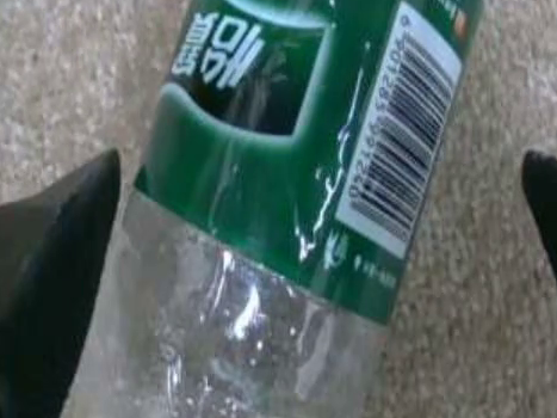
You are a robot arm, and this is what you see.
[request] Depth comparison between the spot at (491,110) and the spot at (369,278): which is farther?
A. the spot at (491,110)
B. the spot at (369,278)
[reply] A
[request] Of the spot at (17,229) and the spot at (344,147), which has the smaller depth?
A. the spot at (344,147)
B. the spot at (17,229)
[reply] B
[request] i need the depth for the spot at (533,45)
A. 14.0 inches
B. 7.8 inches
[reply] B
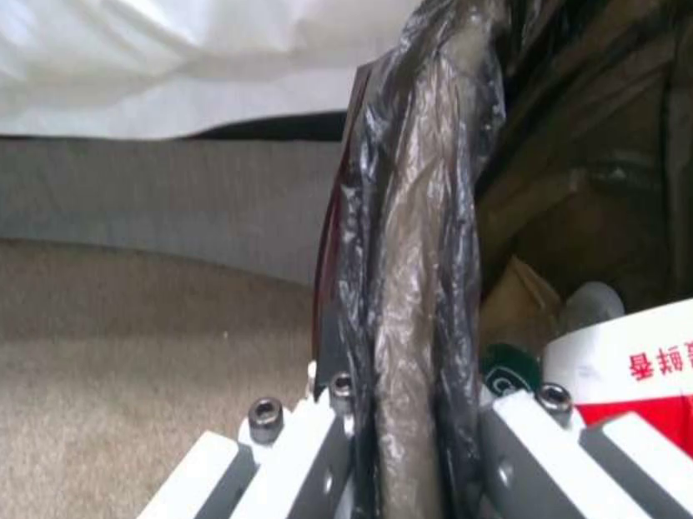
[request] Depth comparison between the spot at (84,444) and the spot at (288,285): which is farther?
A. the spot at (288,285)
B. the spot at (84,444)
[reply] A
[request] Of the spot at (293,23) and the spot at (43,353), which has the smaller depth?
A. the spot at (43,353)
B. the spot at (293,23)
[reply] B
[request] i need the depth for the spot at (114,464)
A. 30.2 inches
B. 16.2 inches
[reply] B
